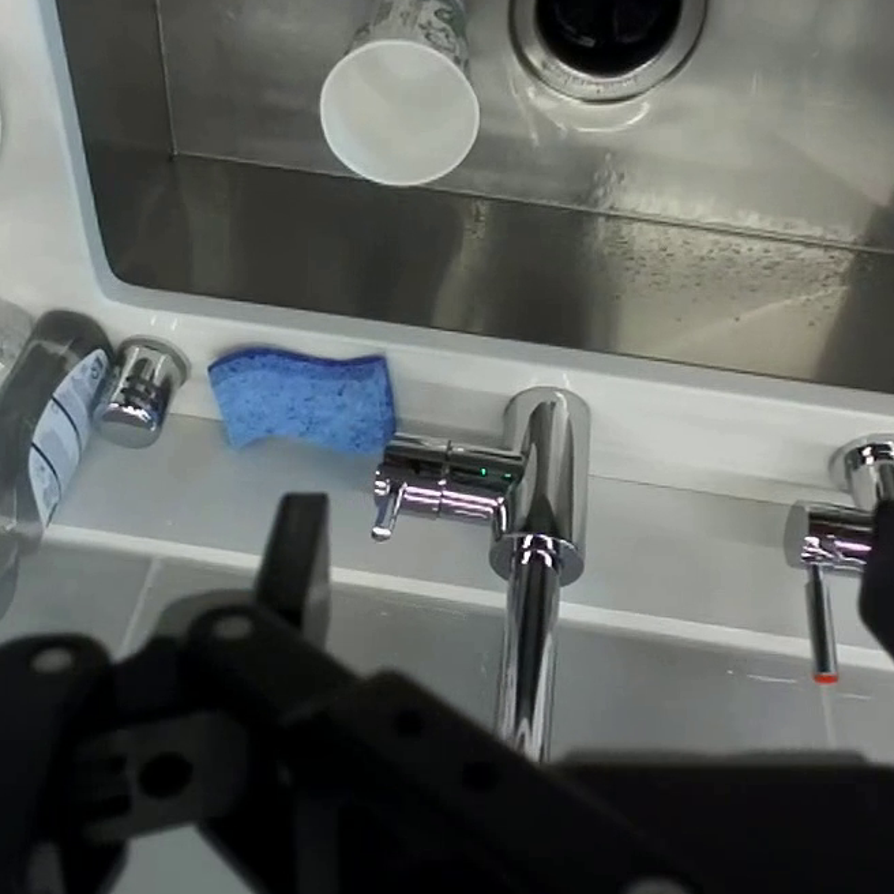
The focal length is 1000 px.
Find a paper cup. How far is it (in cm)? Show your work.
Pixel: (406, 83)
Edges: (321, 93), (466, 72)
Span in the image = sqrt((466 - 321)**2 + (93 - 72)**2) = 147 px
True span ~ 8.1 cm
Depth = focal length * true span / span in the image = 1000 * 8.1 / 147 = 55.1 cm
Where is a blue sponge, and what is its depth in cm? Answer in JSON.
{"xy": [301, 398], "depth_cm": 61.5}
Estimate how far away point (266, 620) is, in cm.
11.7
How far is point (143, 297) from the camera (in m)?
0.61
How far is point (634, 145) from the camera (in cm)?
67.8
